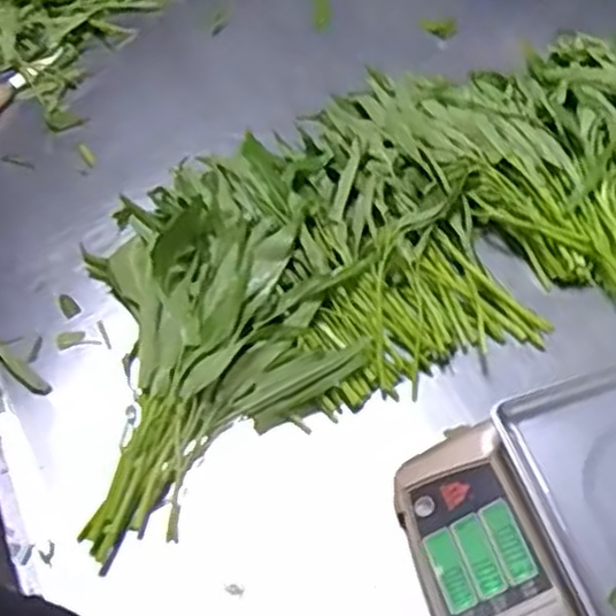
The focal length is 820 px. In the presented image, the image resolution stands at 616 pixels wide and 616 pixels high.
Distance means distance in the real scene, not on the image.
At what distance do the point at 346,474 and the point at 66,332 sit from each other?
0.317m

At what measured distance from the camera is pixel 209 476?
29.65 inches

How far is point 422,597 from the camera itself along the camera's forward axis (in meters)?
0.687

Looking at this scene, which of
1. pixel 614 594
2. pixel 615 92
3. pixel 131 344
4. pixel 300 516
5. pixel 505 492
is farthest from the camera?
pixel 615 92

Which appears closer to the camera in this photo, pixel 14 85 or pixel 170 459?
pixel 170 459

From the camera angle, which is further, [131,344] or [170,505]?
[131,344]

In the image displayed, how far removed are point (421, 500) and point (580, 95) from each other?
51.2 centimetres

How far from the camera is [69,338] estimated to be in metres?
0.829

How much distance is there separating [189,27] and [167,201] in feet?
0.955

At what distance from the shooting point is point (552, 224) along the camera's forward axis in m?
0.844

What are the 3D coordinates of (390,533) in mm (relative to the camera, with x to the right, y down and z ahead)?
(73, 200, 723)

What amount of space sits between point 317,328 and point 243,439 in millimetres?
127

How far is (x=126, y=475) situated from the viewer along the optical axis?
0.743 m

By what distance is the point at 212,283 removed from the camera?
82.4 cm

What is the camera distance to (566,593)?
617 millimetres

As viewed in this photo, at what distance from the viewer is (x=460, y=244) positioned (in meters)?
0.861

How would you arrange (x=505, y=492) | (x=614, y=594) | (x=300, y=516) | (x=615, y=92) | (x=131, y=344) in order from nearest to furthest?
(x=614, y=594) → (x=505, y=492) → (x=300, y=516) → (x=131, y=344) → (x=615, y=92)

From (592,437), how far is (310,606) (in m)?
0.275

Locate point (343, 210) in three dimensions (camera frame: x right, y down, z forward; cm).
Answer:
(3.7, -9.9, 84.2)

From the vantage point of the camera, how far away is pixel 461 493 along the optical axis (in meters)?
0.681

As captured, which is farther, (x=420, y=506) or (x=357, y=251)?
(x=357, y=251)

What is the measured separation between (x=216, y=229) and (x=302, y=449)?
9.86 inches

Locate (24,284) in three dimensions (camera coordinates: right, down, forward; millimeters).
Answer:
(-290, -24, 870)
